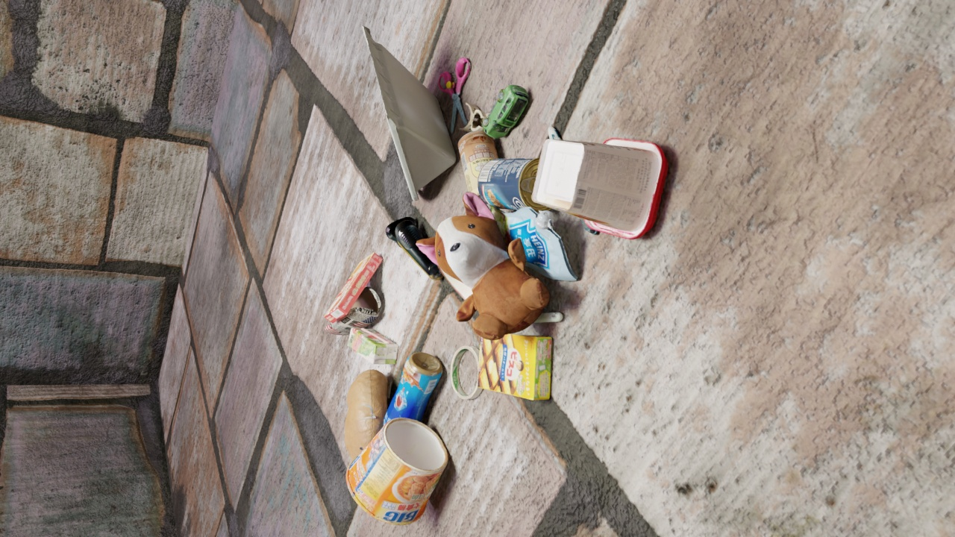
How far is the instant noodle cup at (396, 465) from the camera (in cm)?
113.6
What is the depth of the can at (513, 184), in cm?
97.8
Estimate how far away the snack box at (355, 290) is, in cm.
139.2
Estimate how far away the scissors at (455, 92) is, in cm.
119.9
